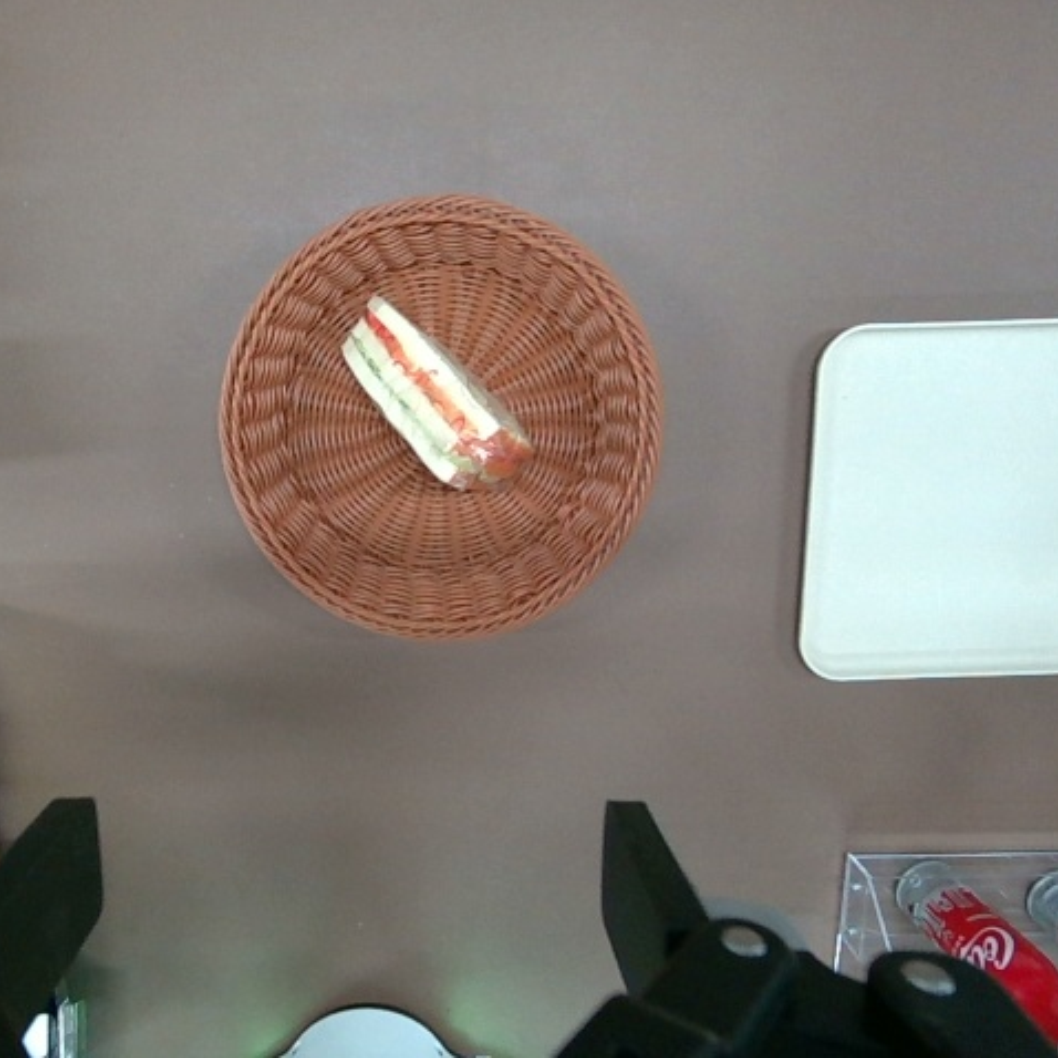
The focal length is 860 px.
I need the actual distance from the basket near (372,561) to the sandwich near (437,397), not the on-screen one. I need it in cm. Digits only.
16.1
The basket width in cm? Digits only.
29.2
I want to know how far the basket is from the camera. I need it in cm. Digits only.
63.2
